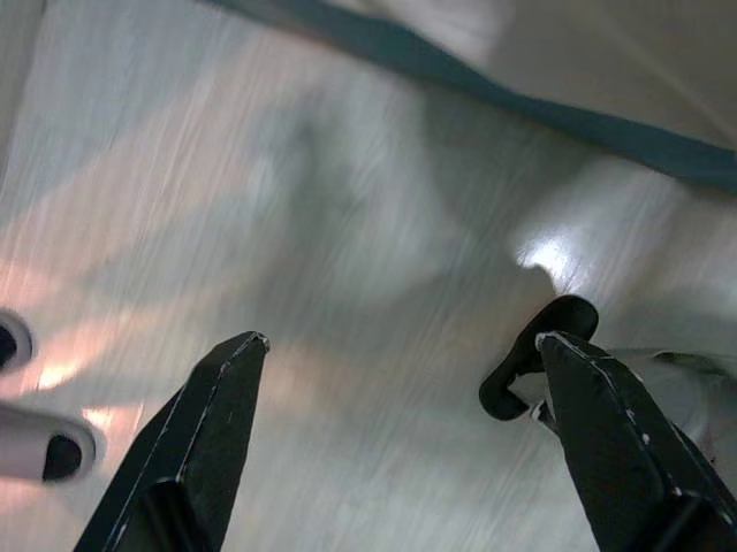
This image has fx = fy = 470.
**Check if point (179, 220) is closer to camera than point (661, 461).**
no

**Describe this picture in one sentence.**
Two dark gripper fingers are above a shiny grey streaked surface, with a rounded black piece and a pale object by the right finger, a pale item with a teal edge at the top, and two pale rounded ends with black tips at the left.

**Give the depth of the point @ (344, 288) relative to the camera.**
63.9 cm

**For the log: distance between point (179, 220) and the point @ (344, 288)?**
25.4 cm

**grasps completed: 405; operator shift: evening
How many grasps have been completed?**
405 grasps

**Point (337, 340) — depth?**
64.3 cm

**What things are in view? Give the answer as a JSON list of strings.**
["two dark gripper fingers", "shiny grey streaked surface", "rounded black piece", "pale object by the right finger", "pale item with a teal edge", "two pale rounded ends with black tips"]

